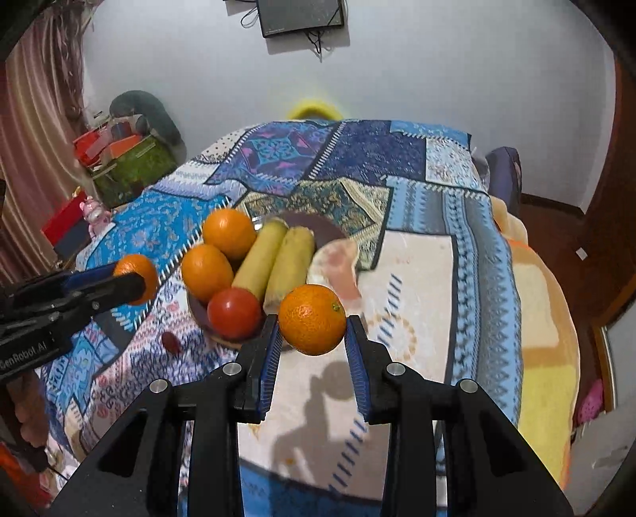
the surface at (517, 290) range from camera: 8.1 inches
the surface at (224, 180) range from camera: 16.6 inches
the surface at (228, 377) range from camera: 2.8 inches
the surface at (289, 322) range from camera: 4.2 inches
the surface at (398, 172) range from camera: 15.4 inches
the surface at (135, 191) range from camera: 37.2 inches
